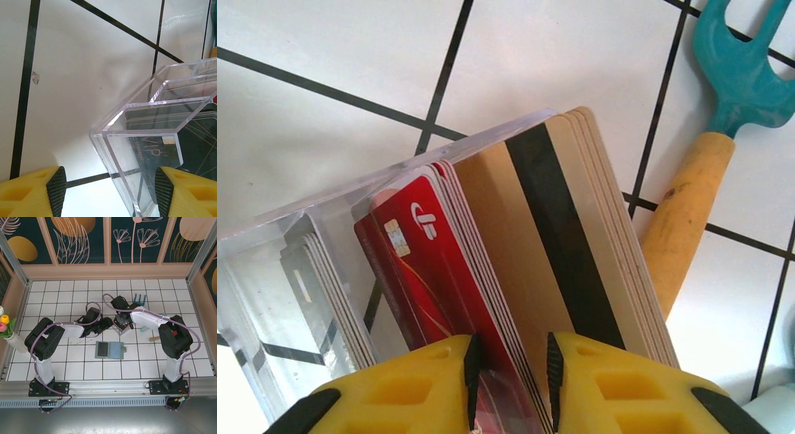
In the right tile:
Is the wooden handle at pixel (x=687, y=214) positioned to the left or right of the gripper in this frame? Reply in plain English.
For alignment with the wooden handle at pixel (x=687, y=214), the direction of travel is right.

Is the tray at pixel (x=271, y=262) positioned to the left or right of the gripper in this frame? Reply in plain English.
For alignment with the tray at pixel (x=271, y=262), the direction of travel is left.

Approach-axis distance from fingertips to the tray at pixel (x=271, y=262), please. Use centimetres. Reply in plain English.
Along the gripper's pointing direction, the tray at pixel (x=271, y=262) lies ahead of the fingertips by 4.4 cm.

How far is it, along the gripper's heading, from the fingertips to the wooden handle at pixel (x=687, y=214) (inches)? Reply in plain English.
To be level with the wooden handle at pixel (x=687, y=214), the gripper must still advance 2.8 in.

